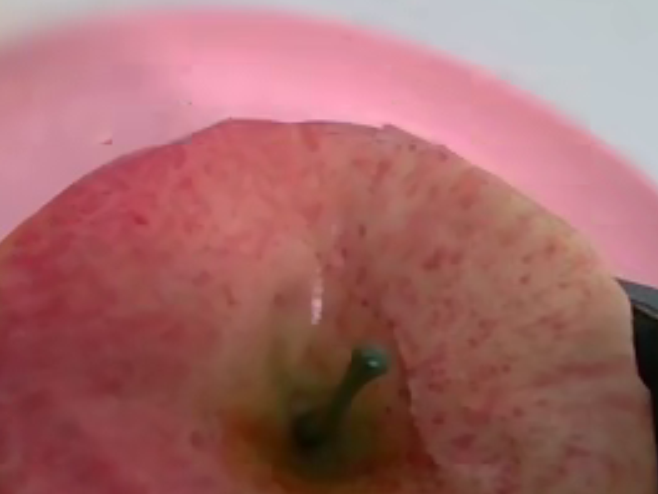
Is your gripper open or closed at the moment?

I can't tell, because not enough of my gripper is clearly visible in this view.

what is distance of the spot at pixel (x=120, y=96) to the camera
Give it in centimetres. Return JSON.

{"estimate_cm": 22.4}

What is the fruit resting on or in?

The apple appears to be on or in a pink plate or bowl.

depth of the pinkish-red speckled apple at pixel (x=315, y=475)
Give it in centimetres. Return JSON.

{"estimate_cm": 8.1}

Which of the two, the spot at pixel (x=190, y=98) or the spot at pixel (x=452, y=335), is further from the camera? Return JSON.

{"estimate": "spot at pixel (x=190, y=98)"}

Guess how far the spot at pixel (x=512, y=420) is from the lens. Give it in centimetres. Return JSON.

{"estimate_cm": 8.2}

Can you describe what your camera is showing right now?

A close-up of a pinkish-red speckled apple with a short greenish stem, in front of a pink rounded surface that looks like a plate or bowl, with a pale background and a bit of something dark at the right edge.

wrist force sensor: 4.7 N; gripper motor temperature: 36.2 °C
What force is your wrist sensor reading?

My wrist force sensor reads 4.7 N.

